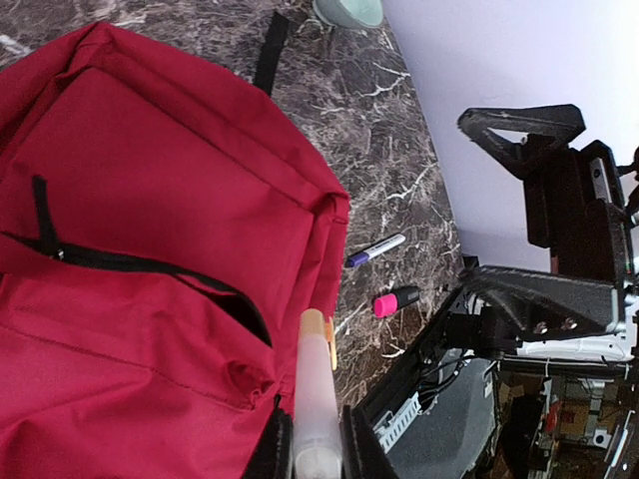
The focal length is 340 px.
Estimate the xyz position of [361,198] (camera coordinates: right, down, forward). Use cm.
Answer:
(6.7, -5.6, 44.2)

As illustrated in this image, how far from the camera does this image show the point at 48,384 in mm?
148

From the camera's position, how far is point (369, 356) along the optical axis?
434mm

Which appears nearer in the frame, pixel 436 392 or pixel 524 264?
pixel 436 392

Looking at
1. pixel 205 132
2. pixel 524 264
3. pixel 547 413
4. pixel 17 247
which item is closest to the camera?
pixel 17 247

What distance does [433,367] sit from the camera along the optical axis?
1.738 feet

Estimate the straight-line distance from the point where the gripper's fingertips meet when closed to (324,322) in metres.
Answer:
0.085

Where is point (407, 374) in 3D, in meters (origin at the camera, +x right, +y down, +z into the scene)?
(0.152, 0.209, 0.493)

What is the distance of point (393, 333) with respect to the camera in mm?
472

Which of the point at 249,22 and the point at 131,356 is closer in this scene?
the point at 131,356

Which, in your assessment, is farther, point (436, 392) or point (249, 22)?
point (436, 392)

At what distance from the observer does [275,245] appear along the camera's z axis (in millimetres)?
284

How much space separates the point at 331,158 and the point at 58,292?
33.0 cm

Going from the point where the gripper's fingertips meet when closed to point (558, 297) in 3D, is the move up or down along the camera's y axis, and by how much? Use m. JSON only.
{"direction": "up", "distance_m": 0.029}

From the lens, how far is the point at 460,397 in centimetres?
62.7

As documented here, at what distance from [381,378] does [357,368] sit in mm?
61

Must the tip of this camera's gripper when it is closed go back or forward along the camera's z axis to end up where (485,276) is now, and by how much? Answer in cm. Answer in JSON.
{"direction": "forward", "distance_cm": 4.2}

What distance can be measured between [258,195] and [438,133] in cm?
51.6

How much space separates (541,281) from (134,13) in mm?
378

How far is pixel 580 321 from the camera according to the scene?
120 mm

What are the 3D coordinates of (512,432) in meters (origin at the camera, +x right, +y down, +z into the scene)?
(2.050, 1.944, 2.677)

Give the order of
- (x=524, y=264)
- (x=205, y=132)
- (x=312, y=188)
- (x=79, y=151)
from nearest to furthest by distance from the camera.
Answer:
1. (x=79, y=151)
2. (x=205, y=132)
3. (x=312, y=188)
4. (x=524, y=264)

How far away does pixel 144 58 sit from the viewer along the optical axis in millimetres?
208

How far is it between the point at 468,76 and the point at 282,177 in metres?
0.489

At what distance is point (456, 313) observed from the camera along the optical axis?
21.82 inches

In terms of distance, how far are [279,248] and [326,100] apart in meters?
0.229

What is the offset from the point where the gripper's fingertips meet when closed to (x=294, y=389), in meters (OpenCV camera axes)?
(-0.018, 0.081, 0.200)
